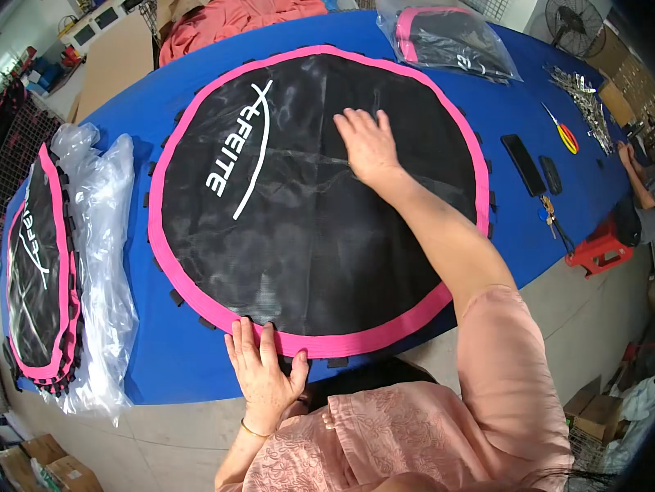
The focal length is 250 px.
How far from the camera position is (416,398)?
9.49 inches

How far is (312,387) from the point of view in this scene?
0.414 meters

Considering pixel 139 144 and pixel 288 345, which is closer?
pixel 288 345

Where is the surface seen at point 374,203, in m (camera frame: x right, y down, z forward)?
(0.082, -0.074, 0.431)

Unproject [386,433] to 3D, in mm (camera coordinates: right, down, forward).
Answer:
(67, 199, 209)

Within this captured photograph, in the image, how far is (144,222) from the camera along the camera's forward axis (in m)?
0.436

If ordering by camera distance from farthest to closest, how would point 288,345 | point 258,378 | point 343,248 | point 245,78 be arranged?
1. point 245,78
2. point 343,248
3. point 288,345
4. point 258,378

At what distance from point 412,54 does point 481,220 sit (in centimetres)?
48.2

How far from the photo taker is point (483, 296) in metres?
0.249

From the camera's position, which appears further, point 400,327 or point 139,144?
point 139,144

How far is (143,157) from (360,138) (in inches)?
20.35

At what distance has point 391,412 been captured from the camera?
0.233 m

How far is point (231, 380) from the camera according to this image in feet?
1.251

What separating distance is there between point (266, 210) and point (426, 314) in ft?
1.076

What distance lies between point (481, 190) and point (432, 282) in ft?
0.724

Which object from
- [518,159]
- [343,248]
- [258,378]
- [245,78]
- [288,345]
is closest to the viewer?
[258,378]

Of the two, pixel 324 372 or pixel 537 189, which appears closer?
pixel 324 372

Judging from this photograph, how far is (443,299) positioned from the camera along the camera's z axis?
0.386 m

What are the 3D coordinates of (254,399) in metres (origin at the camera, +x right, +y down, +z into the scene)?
(-0.112, 0.244, 0.335)

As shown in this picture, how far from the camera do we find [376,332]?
0.382 m

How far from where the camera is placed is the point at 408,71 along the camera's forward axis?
502 mm

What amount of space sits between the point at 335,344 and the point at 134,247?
45.0 centimetres

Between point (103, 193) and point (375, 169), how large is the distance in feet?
1.929
